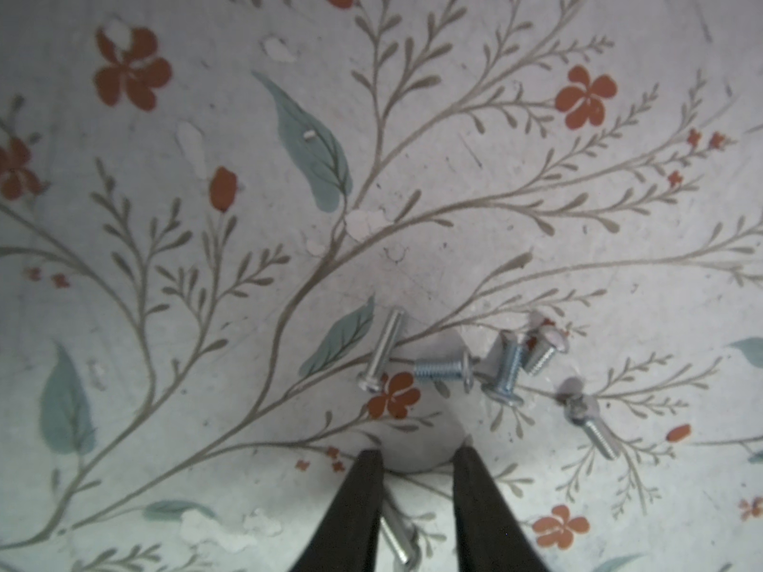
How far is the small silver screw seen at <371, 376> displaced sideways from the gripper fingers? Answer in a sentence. Centering the tool tip on the small silver screw seen at <371, 376> calls for a sideways translation of 1.5 cm left.
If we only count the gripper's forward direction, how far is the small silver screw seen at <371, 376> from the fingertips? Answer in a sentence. Looking down the gripper's axis, the fingertips are behind the small silver screw seen at <371, 376> by 0.5 cm.
